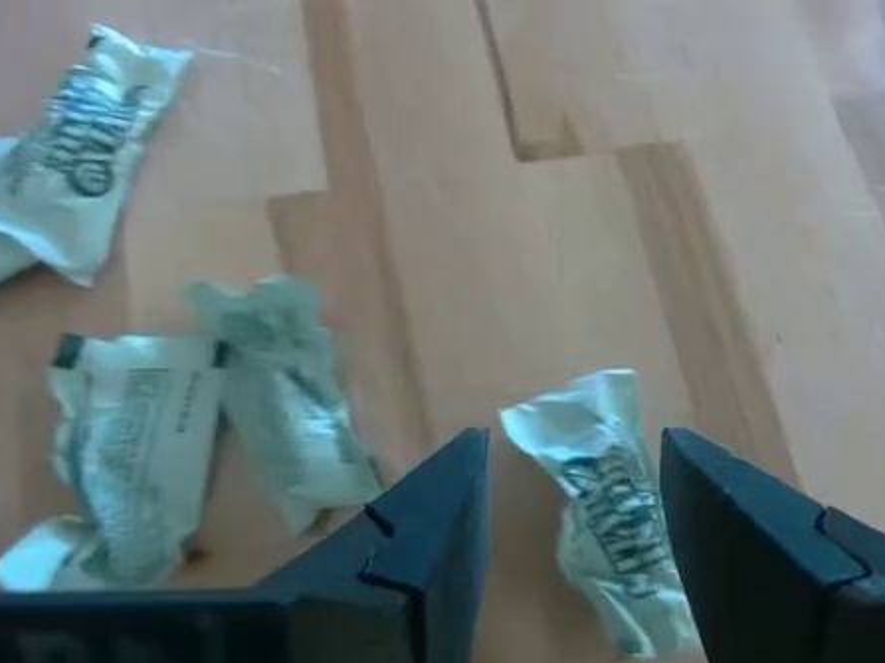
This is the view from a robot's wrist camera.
### Which direction and how far sideways to align the fingertips with the white sachet at (575, 426)? Tell me briefly.
Probably 0.1 centimeters left.

### What is the depth gap between the gripper fingertips and the white sachet at (575, 426), along the approach direction only? Tell me briefly.
Around 1.8 centimeters to go.

